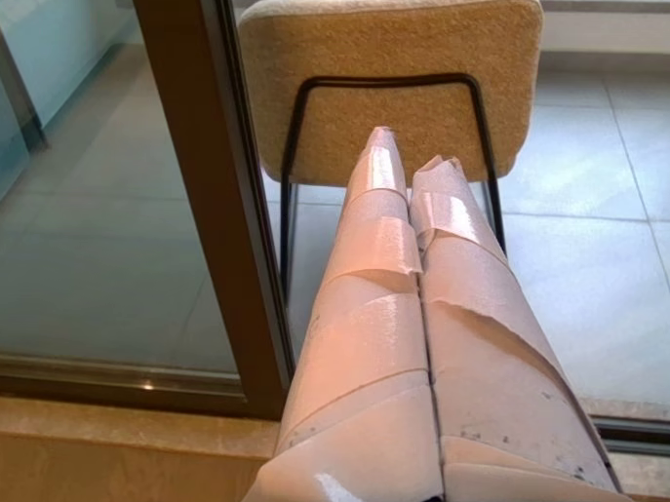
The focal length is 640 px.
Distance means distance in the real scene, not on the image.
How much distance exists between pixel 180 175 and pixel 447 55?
1.714ft

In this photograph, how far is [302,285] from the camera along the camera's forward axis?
67.95 inches

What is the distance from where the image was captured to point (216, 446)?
1.375 m

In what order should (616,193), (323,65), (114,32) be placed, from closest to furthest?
(114,32) → (323,65) → (616,193)

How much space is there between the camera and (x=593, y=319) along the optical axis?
1.592 meters

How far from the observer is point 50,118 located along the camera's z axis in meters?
0.925

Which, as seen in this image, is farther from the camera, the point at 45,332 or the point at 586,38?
the point at 586,38

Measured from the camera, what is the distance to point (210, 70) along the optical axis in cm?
79.9

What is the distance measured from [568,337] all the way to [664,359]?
0.225 meters

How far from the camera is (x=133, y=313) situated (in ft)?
4.111

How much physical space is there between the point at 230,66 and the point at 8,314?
82.0 centimetres

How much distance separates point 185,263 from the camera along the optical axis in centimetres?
111.9

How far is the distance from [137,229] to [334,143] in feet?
1.480

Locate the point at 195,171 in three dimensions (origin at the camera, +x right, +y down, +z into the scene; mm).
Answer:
(-203, -116, 925)

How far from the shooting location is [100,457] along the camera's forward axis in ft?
4.502

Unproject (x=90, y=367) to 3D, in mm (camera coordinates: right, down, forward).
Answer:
(-542, 261, 1417)

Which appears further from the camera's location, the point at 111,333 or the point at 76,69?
the point at 111,333

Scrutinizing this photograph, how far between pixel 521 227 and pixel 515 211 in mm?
76

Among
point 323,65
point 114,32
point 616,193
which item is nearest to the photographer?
point 114,32

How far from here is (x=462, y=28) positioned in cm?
108.3

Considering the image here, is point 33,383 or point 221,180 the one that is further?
point 33,383

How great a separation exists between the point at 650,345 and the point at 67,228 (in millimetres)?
1335

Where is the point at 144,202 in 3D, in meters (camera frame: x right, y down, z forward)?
(-0.305, -0.077, 1.020)
